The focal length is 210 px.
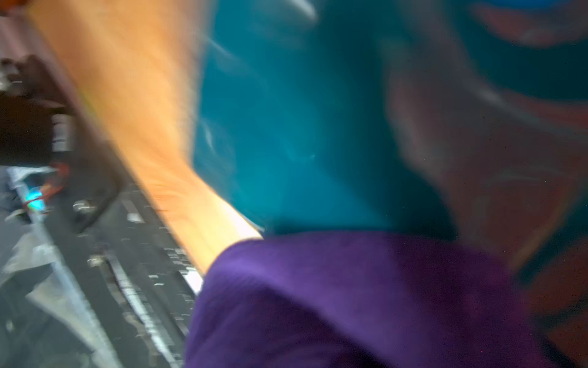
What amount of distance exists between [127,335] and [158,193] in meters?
0.124

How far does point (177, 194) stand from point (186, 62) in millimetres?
112

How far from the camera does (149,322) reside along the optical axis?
0.605ft

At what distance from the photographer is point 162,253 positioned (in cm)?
18.7

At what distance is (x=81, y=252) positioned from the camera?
0.668ft

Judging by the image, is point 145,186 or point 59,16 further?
point 59,16

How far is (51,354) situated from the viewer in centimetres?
20.7

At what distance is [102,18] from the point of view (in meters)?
0.217

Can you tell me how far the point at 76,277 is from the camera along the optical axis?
0.666 ft

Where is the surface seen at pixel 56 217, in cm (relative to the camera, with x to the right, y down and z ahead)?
(-24.0, 3.4, 21.2)

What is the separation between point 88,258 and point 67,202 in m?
0.059

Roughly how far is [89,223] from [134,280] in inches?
2.88

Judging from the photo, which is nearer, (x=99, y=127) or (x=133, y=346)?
(x=133, y=346)

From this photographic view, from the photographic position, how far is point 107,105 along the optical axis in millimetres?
209

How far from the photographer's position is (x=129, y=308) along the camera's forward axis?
18.9 centimetres

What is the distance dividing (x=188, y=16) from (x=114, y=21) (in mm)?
92

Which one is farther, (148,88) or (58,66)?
(58,66)

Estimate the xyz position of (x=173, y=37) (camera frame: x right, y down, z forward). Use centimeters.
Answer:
(-10.9, -12.7, 19.3)

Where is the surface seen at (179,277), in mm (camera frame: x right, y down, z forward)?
(-97, 78, 182)

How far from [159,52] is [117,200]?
0.455ft

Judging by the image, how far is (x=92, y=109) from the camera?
8.44 inches
